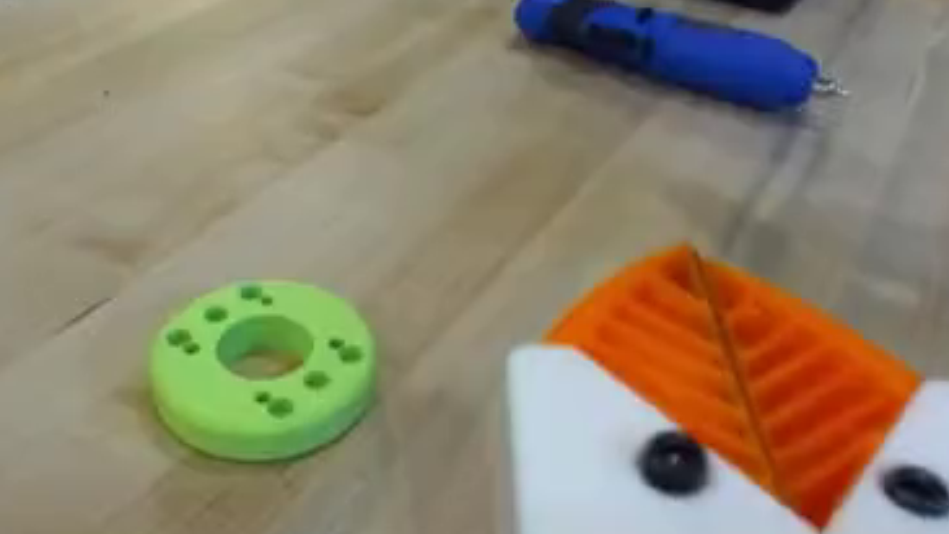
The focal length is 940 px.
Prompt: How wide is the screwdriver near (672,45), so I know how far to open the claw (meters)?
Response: Approximately 0.046 meters.

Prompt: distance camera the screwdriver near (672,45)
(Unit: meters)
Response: Approximately 0.619 meters.

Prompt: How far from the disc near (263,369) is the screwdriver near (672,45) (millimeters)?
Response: Approximately 363 millimeters.

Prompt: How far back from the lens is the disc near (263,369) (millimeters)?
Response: Approximately 394 millimeters.

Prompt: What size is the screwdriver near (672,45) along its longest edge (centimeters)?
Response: Approximately 20.8 centimeters.

